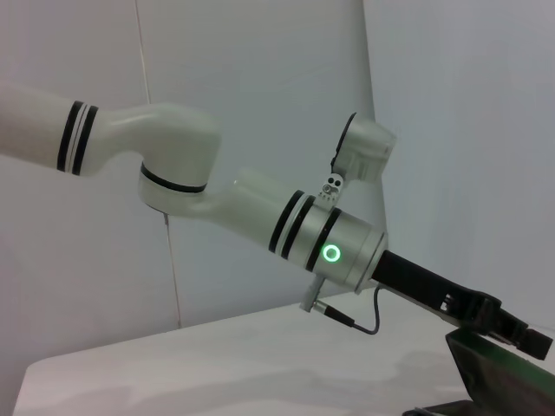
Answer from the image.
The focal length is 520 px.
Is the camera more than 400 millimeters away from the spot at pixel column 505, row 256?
Yes.

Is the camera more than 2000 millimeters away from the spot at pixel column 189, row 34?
No.

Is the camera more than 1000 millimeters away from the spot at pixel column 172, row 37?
No.

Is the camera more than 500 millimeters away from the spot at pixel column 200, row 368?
Yes.

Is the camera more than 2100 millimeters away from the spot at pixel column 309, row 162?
No.

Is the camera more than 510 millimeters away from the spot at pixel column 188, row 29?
Yes.

